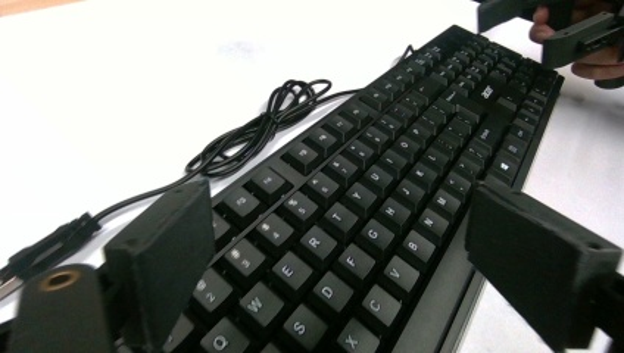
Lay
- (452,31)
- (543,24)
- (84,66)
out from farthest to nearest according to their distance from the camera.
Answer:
1. (452,31)
2. (543,24)
3. (84,66)

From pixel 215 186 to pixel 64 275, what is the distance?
0.129 m

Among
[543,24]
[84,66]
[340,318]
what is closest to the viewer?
[340,318]

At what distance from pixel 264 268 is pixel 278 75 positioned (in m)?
0.184

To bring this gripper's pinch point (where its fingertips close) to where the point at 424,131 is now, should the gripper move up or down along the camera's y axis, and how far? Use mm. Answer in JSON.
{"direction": "up", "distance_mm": 38}

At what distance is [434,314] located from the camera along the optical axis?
0.456 feet

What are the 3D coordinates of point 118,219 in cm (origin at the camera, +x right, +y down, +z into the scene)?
(-10.0, 2.2, 16.4)

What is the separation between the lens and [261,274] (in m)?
0.139

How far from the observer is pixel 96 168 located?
0.597ft

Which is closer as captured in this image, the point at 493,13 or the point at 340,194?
the point at 340,194

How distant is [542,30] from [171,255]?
0.335 metres

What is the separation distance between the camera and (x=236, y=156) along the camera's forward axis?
0.622 feet

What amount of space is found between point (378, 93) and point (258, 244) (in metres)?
0.149

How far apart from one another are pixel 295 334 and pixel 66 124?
0.629 ft

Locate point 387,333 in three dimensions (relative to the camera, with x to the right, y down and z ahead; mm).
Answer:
(31, 64, 130)

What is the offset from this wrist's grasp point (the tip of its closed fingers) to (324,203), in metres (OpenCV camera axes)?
(-0.003, 0.007, 0.053)

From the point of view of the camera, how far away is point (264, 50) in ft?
0.973

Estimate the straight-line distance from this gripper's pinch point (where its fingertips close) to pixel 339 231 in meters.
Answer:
0.047

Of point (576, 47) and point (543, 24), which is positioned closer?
point (576, 47)

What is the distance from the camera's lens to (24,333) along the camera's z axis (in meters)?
0.046

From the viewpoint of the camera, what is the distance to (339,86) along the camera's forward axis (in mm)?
274

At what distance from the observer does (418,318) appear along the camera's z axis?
0.136 m

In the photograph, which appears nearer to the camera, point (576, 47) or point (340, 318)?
point (340, 318)

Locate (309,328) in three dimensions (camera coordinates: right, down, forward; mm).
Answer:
(-1, 60, 125)

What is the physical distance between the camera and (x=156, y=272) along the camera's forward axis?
65 mm

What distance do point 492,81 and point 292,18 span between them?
0.213 m

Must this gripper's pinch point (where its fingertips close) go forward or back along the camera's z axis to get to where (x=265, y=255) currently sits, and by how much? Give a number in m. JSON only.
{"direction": "forward", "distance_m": 0.028}
